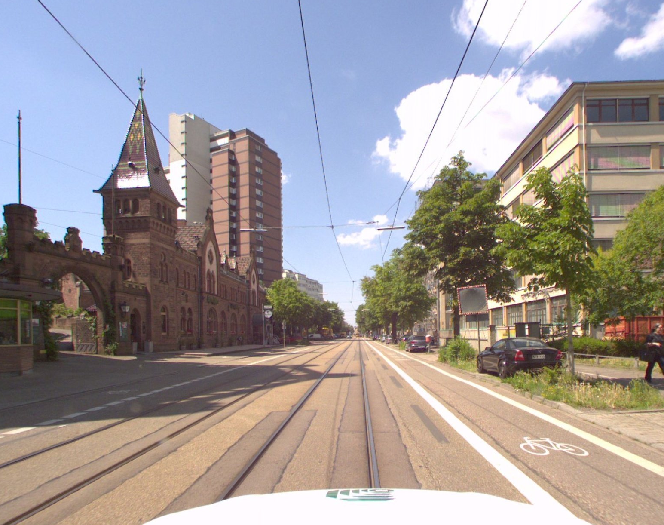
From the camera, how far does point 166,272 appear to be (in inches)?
1312

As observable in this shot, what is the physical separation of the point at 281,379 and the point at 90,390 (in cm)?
572

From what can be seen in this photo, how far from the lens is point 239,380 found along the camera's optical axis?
13790 millimetres

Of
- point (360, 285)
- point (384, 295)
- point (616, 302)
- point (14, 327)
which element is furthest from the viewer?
point (360, 285)

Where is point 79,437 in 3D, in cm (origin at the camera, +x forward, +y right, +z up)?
(621, -382, -263)

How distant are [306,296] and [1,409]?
57.9m

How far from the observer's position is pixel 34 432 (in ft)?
22.8

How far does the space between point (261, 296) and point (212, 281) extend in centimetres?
2193

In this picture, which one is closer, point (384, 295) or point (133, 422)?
point (133, 422)

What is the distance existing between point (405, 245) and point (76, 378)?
55.5 feet

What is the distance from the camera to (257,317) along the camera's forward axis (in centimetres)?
5706

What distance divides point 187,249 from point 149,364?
801 inches

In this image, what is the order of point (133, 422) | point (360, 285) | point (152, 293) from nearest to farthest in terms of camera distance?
point (133, 422)
point (152, 293)
point (360, 285)

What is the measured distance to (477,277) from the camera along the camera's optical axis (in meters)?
19.4

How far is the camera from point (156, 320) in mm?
31012

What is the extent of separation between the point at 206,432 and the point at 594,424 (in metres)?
6.55

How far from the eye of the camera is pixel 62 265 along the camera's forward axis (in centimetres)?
2397

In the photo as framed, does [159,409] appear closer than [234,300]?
Yes

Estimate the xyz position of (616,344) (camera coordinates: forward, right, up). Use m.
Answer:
(18.33, 13.24, -3.71)

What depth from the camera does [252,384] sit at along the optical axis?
1246cm

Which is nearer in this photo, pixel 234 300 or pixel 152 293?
pixel 152 293

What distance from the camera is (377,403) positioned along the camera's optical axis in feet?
27.8

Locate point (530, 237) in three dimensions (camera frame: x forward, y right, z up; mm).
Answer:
(10697, 5125, 596)
